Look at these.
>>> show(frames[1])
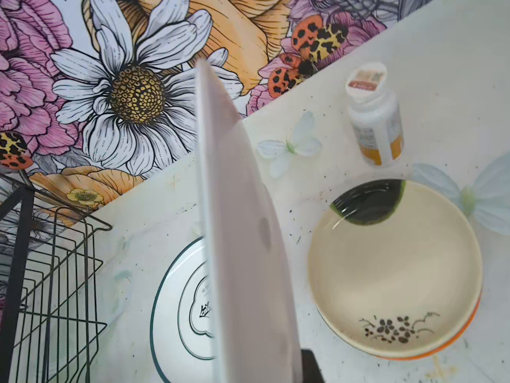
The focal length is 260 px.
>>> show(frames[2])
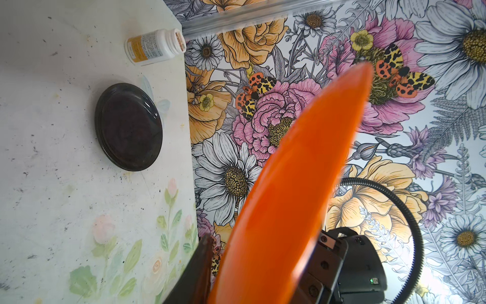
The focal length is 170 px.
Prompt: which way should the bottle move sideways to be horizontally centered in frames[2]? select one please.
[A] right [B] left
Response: [A]

